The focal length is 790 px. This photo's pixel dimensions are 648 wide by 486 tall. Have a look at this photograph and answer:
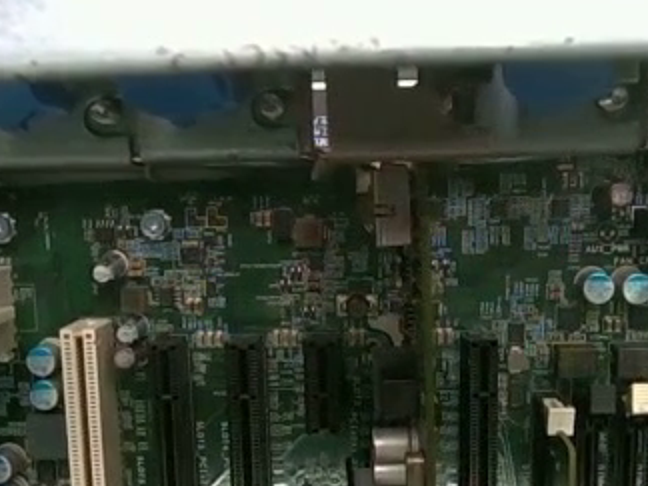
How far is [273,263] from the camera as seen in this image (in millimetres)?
208

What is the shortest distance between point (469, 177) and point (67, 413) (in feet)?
0.392

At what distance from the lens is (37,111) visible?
0.092 meters

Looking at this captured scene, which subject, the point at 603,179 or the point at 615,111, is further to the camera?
the point at 603,179

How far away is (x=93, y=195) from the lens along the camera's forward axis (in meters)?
0.209

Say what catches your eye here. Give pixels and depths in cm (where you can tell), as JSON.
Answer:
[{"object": "motherboard", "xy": [319, 397], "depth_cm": 20.3}, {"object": "gpu", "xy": [423, 397]}]

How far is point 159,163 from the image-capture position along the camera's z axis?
10.0cm

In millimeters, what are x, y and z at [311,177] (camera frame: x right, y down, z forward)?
(-3, -17, 205)

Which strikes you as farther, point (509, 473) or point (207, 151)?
point (509, 473)

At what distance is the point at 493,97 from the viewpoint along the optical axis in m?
0.093

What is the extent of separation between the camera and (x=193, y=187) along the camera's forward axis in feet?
0.682

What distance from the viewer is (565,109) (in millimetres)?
93

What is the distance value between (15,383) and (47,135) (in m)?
0.137

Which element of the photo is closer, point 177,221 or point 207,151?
point 207,151

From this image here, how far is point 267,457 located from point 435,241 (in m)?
0.074

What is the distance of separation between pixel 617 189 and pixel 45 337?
6.01 inches

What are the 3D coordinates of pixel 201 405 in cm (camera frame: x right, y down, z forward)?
(-3.3, 4.4, 21.2)

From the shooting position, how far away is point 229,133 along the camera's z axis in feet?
0.319
